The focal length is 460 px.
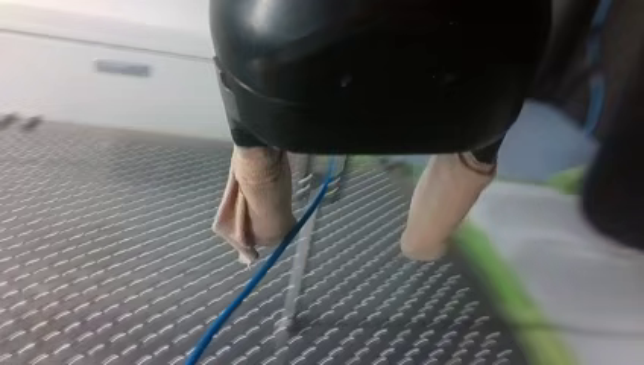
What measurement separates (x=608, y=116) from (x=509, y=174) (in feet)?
1.18

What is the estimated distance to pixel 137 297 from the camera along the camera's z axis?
0.35m

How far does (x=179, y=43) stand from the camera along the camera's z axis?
108.8cm

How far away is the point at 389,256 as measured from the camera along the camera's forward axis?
18.69 inches

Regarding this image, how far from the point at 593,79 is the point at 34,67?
47.30 inches

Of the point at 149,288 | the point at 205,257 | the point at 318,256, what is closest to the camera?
the point at 149,288

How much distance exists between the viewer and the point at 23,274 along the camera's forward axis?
34.9cm

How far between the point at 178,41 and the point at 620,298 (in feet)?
3.33

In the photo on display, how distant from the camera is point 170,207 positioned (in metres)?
0.48

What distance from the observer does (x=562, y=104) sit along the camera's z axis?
1.09 metres

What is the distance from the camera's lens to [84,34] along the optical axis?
97.6 cm

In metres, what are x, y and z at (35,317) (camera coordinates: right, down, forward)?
(-0.199, 0.082, 0.315)

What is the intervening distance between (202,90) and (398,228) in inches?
27.56

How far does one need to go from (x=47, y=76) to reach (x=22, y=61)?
0.06 metres

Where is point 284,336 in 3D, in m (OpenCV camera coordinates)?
(-0.032, 0.104, 0.344)

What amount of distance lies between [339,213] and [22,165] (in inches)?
13.82

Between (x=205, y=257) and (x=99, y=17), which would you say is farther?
(x=99, y=17)

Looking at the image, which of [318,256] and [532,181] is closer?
[318,256]

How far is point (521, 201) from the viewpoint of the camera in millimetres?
706

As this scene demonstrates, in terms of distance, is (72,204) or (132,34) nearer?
(72,204)

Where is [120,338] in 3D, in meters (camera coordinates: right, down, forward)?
(-0.140, 0.096, 0.315)

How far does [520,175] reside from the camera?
0.78 metres

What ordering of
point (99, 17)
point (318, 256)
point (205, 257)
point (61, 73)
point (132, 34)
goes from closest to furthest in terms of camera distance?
point (205, 257), point (318, 256), point (61, 73), point (132, 34), point (99, 17)
